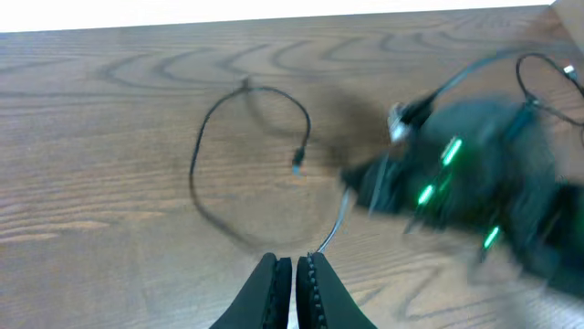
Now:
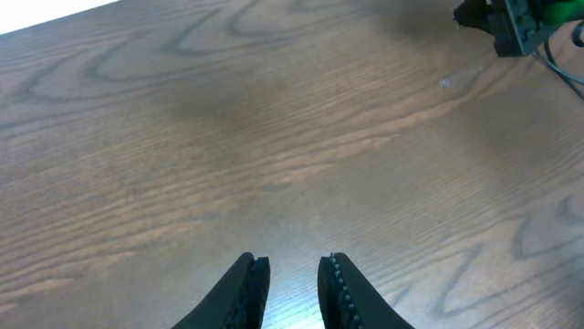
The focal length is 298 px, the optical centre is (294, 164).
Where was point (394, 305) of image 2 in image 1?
[365, 302]
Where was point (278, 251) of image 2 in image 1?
[279, 238]
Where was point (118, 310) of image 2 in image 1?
[140, 257]
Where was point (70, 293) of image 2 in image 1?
[104, 235]
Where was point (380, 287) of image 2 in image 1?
[356, 284]
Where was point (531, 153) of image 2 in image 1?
hidden
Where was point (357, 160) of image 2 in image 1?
hidden
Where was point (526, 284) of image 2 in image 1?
[474, 306]
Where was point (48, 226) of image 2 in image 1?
[99, 178]
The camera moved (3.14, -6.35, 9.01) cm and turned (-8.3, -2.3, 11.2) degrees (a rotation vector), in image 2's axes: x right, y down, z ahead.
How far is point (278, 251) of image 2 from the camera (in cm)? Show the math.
Same point in image 1: (279, 238)
Lens distortion: small
Corrected for the turn = (279, 238) rotated by (8.3, 2.3, -11.2) degrees = (301, 194)
Parallax in y = 194 − 251 = -57 px
Pixels from centre = 194 − 164 = 30 px
Depth = (focal length × move down − pixels from centre × move ahead) / parallax = (298 × (-6.35) − 30 × 9.01) / (-57) = (-1892.3 − 270.3) / (-57) = -2162.6 / (-57) = 37.9 cm
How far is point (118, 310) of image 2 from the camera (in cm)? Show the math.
Same point in image 1: (140, 257)
Lens distortion: small
Corrected for the turn = (140, 257) rotated by (8.3, 2.3, -11.2) degrees = (176, 235)
Parallax in y = 235 − 310 = -75 px
Pixels from centre = 235 − 164 = 71 px
Depth = (focal length × move down − pixels from centre × move ahead) / parallax = (298 × (-6.35) − 71 × 9.01) / (-75) = (-1892.3 − 639.71) / (-75) = -2532.01 / (-75) = 33.8 cm
